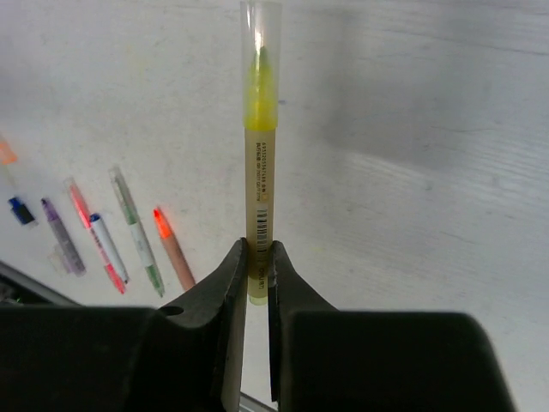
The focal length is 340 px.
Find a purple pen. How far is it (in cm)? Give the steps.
Position in the image: (62, 235)
Endpoints: (43, 198), (81, 275)
Size in pixels = sqrt((81 - 43)^2 + (275 - 198)^2) = 86 px
True size: about 10.2 cm
Depth = focal length * true size / size in pixels = 340 * 10.2 / 86 = 40.3 cm
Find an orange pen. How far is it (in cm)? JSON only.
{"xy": [168, 239], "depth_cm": 29.4}
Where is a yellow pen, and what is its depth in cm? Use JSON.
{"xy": [260, 16], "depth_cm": 10.3}
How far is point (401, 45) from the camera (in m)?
0.15
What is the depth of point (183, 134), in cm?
23.7
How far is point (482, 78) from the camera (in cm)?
14.7
